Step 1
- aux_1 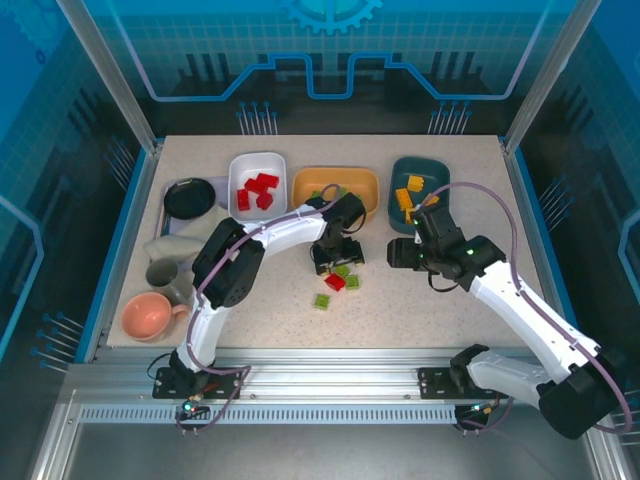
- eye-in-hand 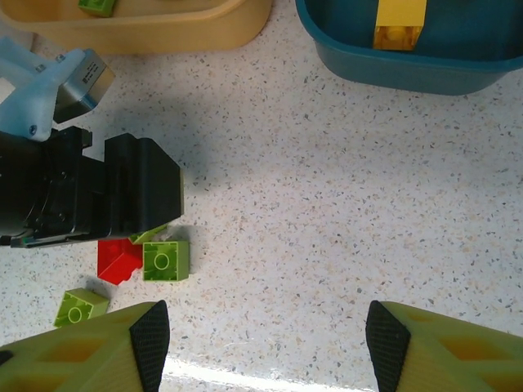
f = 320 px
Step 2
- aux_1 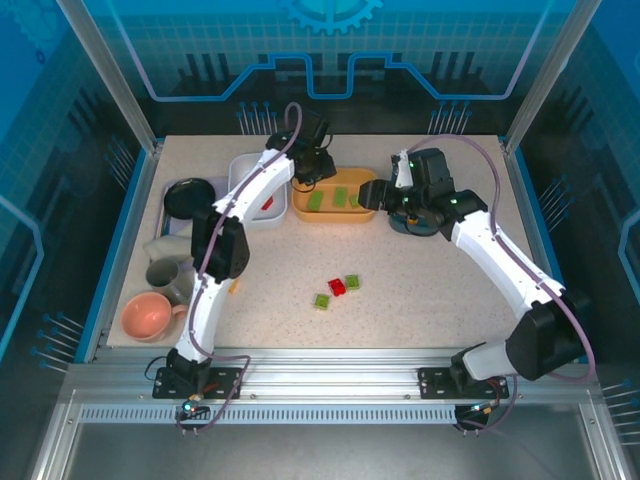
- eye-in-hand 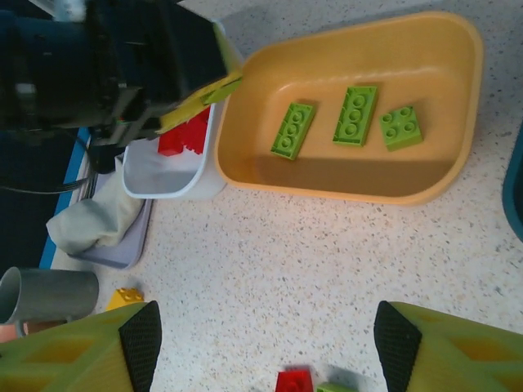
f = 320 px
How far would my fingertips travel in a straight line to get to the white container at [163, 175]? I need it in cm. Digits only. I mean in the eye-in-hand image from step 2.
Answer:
43.5
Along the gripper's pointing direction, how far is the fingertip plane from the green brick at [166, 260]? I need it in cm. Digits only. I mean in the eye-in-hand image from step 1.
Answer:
14.1
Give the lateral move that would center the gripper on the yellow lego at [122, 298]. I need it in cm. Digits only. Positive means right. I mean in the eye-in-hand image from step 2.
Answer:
-19.6
